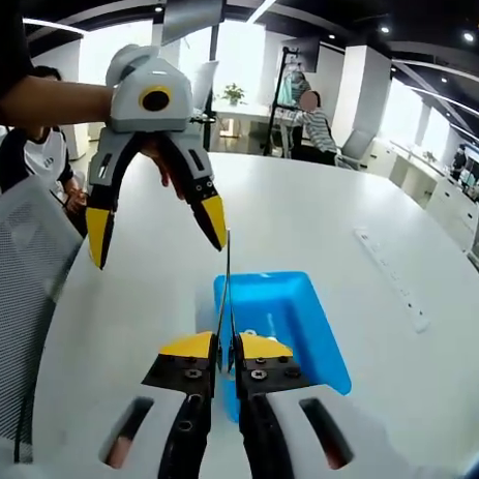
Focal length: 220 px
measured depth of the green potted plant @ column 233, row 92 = 2.62 m
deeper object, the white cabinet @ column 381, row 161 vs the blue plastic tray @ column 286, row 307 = The white cabinet
